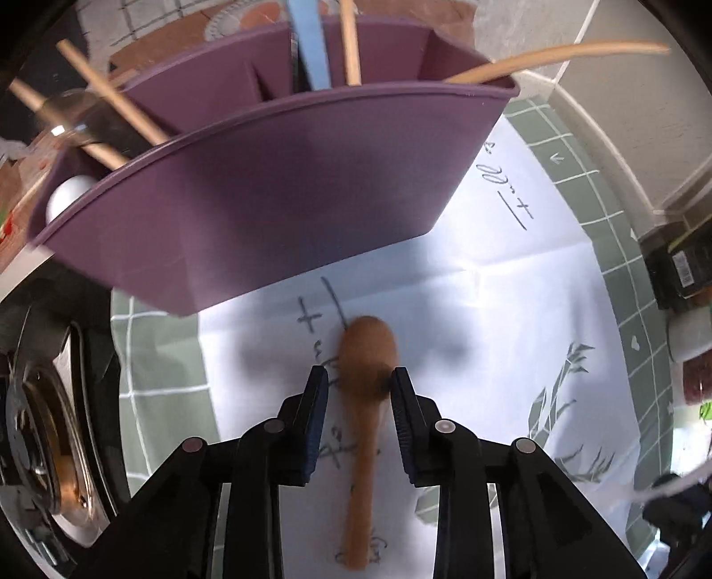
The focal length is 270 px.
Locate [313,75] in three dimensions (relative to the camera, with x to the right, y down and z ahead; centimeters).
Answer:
(-1.9, -9.5, 8.6)

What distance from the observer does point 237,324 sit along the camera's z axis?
0.451 feet

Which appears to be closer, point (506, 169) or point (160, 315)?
point (160, 315)

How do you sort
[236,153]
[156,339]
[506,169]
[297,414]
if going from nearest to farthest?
[236,153] → [297,414] → [156,339] → [506,169]

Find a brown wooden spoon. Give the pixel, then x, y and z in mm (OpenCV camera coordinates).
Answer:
[363,401], at (3, 48, 125)

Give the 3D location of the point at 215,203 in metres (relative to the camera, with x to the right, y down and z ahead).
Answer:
(-0.044, -0.030, 0.072)

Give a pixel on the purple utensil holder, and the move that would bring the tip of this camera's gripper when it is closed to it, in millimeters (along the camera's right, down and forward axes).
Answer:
(267, 187), offset (-28, -70, -54)

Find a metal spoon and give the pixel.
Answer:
(71, 120)

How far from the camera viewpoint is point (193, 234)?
0.264 feet

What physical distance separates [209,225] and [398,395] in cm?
9.3

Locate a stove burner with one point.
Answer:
(40, 446)

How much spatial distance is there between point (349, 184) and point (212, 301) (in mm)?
97

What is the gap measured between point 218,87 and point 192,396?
0.158 m

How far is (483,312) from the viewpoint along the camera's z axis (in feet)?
0.487

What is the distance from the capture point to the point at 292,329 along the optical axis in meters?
0.139

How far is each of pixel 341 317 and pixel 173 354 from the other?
0.099 meters

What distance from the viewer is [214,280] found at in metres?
0.116

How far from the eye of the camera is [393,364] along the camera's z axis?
5.16 inches

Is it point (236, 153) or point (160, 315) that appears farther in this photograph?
point (160, 315)

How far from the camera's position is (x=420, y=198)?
0.396 ft

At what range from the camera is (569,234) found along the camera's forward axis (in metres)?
0.172
